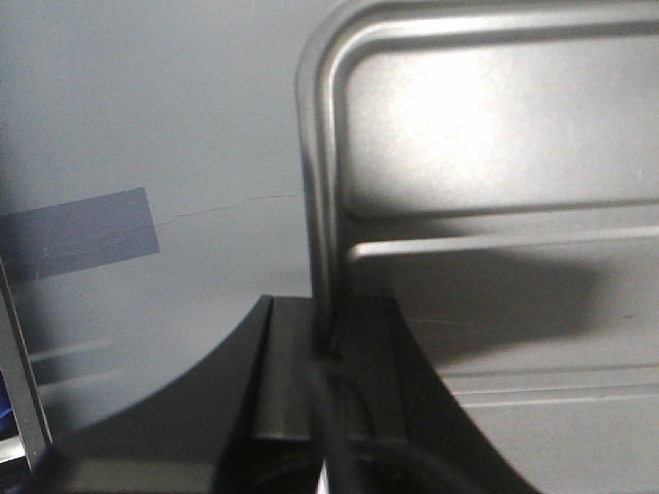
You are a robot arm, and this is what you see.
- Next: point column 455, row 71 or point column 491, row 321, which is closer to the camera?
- point column 455, row 71
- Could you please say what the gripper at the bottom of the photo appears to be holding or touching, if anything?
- Possibly the metal tray's rim; contact is unclear.
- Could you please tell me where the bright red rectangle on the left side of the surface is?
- It's dark grey-blue, not red.
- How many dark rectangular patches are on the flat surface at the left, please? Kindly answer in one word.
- One
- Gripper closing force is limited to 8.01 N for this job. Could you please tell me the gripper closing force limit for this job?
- The gripper closing force limit is 8.01 N.
